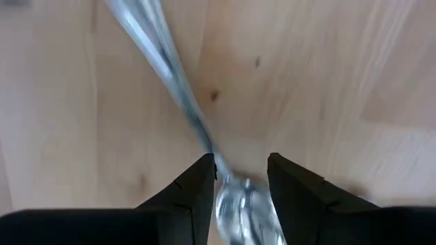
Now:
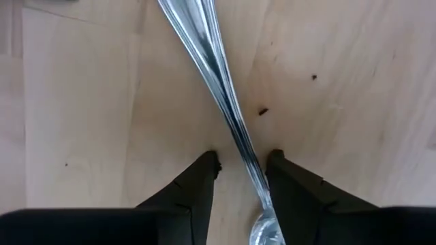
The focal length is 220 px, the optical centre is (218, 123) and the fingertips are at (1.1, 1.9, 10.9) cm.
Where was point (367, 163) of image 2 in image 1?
[310, 138]
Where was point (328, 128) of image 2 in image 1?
[274, 108]
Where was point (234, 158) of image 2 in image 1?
[194, 141]
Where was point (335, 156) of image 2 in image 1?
[283, 133]
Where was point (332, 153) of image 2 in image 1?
[279, 130]
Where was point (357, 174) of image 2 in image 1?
[304, 147]
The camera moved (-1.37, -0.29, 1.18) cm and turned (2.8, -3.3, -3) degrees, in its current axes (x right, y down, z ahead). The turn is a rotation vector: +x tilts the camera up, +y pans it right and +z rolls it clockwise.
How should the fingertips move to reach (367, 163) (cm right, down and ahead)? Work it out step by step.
Same point in image 1: (310, 138)
Lens distortion: small
Without the rotation = (310, 138) rotated by (-2.8, 3.3, 3) degrees = (325, 155)
Disparity in x = 325 - 367 = -42 px
Pixels from centre = 325 - 218 = 107 px
Depth = (focal length × move right - pixels from centre × move ahead) / disparity = (220 × (-1.37) - 107 × 1.18) / (-42) = (-301.4 - 126.26) / (-42) = -427.66 / (-42) = 10.2 cm
Right of the camera = (x - centre x) × depth / focal length = (367 - 218) × 10.2 / 220 = 6.9 cm
Down from the camera = (y - centre y) × depth / focal length = (163 - 123) × 10.2 / 220 = 1.9 cm
From the fingertips = (right, down, depth) - fingertips = (6.9, 1.9, 10.2) - (1.1, 1.9, 10.9) = (5.8, 0.0, -0.7) cm
Is that point where the fingertips would close? no
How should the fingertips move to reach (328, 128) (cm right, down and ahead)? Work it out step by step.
Same point in image 1: (274, 108)
Lens distortion: small
Without the rotation = (274, 108) rotated by (-2.8, 3.3, 3) degrees = (288, 122)
Disparity in x = 288 - 328 = -40 px
Pixels from centre = 288 - 218 = 70 px
Depth = (focal length × move right - pixels from centre × move ahead) / disparity = (220 × (-1.37) - 70 × 1.18) / (-40) = (-301.4 - 82.6) / (-40) = -384 / (-40) = 9.6 cm
Right of the camera = (x - centre x) × depth / focal length = (328 - 218) × 9.6 / 220 = 4.8 cm
Down from the camera = (y - centre y) × depth / focal length = (128 - 123) × 9.6 / 220 = 0.2 cm
From the fingertips = (right, down, depth) - fingertips = (4.8, 0.2, 9.6) - (1.1, 1.9, 10.9) = (3.7, -1.7, -1.3) cm
Is that point where the fingertips would close? no
